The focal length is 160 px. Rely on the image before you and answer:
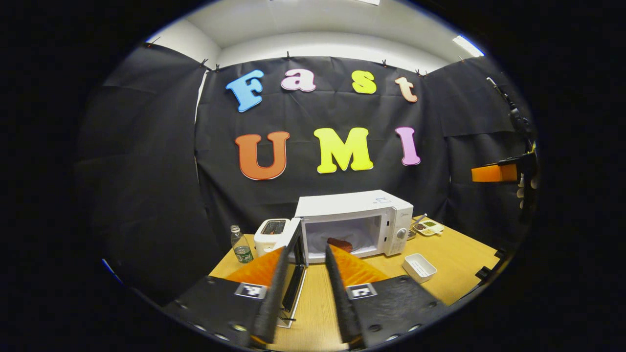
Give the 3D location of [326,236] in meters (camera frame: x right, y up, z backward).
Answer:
(0.069, -0.289, -0.633)

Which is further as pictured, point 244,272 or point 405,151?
point 405,151

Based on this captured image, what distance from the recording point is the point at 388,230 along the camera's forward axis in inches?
18.56

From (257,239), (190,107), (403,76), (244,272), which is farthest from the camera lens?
(403,76)

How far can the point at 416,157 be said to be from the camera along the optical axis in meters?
0.879

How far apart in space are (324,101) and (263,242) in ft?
2.952

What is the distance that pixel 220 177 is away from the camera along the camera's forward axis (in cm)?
75.8

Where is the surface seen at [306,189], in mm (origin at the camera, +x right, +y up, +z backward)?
(-25, -74, -861)

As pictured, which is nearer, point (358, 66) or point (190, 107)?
point (190, 107)

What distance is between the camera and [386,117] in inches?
34.73

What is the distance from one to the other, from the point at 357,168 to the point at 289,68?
89.6 centimetres

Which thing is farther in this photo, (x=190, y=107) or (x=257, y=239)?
(x=190, y=107)

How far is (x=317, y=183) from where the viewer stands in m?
0.870

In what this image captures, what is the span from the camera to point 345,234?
0.632 m

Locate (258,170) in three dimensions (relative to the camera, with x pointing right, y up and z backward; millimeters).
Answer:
(-286, 42, -817)

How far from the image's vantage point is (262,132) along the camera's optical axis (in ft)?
2.688

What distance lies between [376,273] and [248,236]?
0.827 m

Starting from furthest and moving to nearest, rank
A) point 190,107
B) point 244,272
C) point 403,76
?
point 403,76 → point 190,107 → point 244,272

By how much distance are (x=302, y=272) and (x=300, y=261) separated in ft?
0.154

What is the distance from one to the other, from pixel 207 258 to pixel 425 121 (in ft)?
5.902

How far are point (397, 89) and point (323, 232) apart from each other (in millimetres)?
1197

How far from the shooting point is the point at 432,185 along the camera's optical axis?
0.877 meters

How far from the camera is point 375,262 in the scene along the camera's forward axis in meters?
0.458
